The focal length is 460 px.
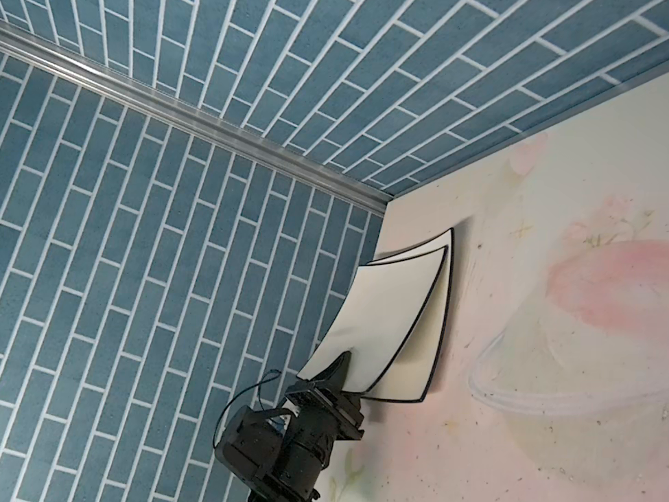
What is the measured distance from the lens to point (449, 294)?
64.7 centimetres

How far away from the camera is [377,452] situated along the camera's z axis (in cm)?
65.8

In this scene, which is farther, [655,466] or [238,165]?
[238,165]

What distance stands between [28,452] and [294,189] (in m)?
0.625

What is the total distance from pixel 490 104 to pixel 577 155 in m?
0.131

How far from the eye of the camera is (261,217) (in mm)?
858

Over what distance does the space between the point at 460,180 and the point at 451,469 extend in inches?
14.60

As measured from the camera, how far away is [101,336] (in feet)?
2.315

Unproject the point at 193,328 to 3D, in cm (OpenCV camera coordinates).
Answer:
(-24.8, 12.9, 77.5)

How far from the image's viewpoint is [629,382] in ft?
1.354

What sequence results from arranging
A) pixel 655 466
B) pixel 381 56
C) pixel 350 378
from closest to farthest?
pixel 655 466
pixel 381 56
pixel 350 378

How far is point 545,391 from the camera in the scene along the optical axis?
47.2cm

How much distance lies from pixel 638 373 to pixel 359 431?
310 millimetres

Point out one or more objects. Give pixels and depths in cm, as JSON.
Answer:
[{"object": "tilted plate", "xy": [372, 318], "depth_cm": 74.9}]

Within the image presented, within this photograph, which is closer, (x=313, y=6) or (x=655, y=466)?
(x=655, y=466)

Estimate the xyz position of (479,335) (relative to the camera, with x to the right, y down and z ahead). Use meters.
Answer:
(0.158, 0.093, 0.575)

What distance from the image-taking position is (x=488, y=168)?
676 millimetres

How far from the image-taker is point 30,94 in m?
0.714
